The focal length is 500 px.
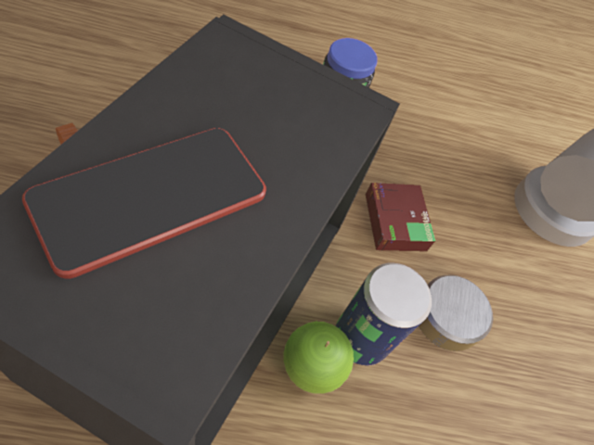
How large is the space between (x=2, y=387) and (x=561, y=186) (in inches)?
26.54

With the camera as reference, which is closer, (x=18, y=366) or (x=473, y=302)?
(x=18, y=366)

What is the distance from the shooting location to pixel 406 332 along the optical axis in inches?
18.19

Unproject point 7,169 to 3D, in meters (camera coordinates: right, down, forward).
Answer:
(-0.348, -0.064, 0.598)

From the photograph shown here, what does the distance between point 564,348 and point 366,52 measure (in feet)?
1.452

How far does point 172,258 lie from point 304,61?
0.242 metres

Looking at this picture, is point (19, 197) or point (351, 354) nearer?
point (19, 197)

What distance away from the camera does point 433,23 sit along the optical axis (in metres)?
0.940

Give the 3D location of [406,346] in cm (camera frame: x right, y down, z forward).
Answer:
(12.6, 14.2, 56.8)

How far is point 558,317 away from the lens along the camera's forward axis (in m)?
0.628

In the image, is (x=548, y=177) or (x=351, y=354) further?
(x=548, y=177)

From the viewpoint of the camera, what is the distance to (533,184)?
70.0 cm

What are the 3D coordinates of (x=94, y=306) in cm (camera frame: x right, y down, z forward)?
(-12.5, 5.2, 30.8)

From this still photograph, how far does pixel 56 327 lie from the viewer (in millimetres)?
296

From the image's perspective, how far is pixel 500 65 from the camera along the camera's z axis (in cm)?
90.6

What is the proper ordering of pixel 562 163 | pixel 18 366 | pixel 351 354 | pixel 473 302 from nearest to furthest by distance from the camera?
1. pixel 18 366
2. pixel 351 354
3. pixel 473 302
4. pixel 562 163

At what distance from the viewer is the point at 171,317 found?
0.313m

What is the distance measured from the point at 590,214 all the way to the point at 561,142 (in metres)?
0.232

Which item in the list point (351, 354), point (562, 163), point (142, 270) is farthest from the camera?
point (562, 163)

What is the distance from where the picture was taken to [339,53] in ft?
2.062

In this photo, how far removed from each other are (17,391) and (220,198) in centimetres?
29.5

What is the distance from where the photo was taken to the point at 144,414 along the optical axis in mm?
279

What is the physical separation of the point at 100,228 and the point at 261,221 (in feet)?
0.360
